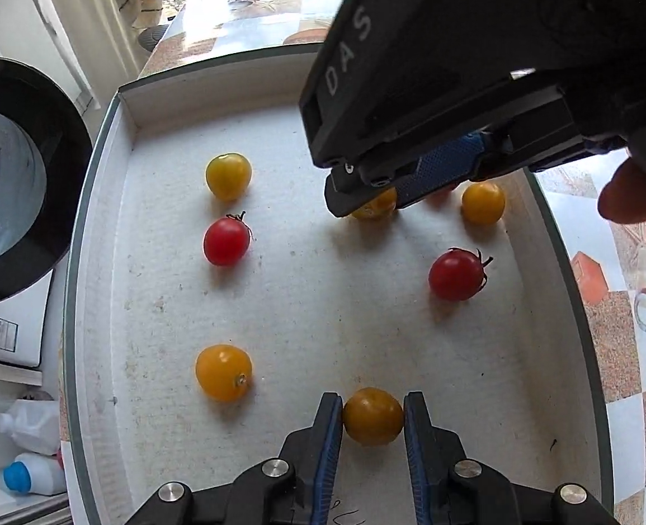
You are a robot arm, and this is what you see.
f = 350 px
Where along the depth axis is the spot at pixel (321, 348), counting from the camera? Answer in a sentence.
The range from the camera to the spot at pixel (321, 348) is 13.6 centimetres.

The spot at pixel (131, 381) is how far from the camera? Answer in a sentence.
Looking through the camera, the spot at pixel (131, 381) is about 13.3 centimetres away.

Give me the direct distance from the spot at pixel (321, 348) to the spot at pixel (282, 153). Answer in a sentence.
Measured in 3D, the distance from the spot at pixel (321, 348) to the spot at pixel (282, 153) is 10.2 centimetres.

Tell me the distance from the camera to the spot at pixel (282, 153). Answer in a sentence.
From the lens, the spot at pixel (282, 153) is about 17.5 centimetres away.

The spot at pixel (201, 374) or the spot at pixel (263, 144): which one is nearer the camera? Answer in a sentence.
Of the two, the spot at pixel (201, 374) and the spot at pixel (263, 144), the one nearest the camera is the spot at pixel (201, 374).

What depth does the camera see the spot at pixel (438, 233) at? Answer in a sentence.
The spot at pixel (438, 233) appears at a camera distance of 15.6 centimetres.

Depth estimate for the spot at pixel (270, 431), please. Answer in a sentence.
The spot at pixel (270, 431) appears at a camera distance of 12.4 centimetres.

